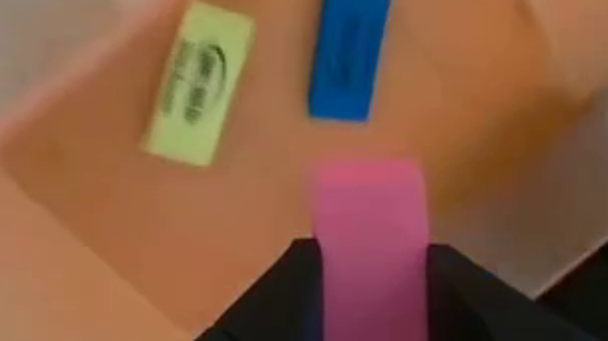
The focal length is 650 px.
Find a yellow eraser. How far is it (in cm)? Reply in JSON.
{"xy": [199, 83], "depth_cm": 20.9}
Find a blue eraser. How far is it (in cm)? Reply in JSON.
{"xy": [352, 37], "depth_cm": 21.7}
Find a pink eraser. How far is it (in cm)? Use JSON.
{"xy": [370, 279], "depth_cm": 10.3}
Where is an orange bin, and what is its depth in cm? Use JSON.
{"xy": [522, 19], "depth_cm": 23.3}
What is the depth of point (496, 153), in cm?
25.0
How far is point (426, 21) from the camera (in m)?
0.224
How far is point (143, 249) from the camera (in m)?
0.231
